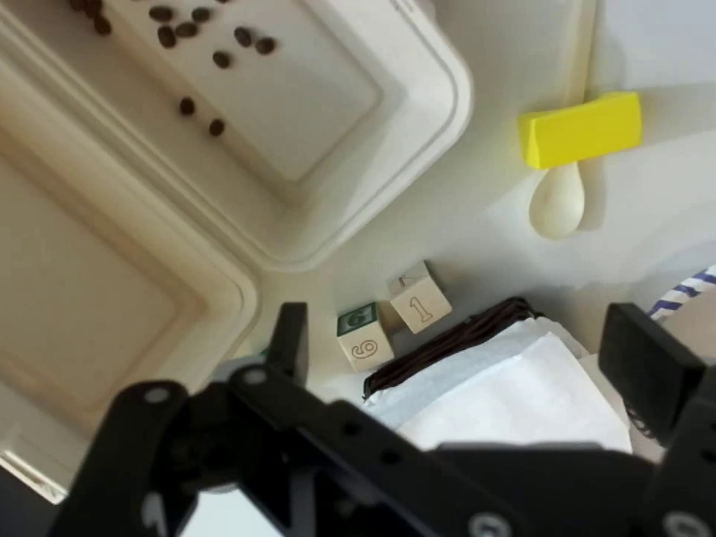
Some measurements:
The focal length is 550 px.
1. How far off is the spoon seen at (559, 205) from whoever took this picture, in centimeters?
35.3 centimeters
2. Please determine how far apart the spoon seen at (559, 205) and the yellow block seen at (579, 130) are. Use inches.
2.2 inches
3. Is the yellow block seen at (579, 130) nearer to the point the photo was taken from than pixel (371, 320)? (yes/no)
Yes
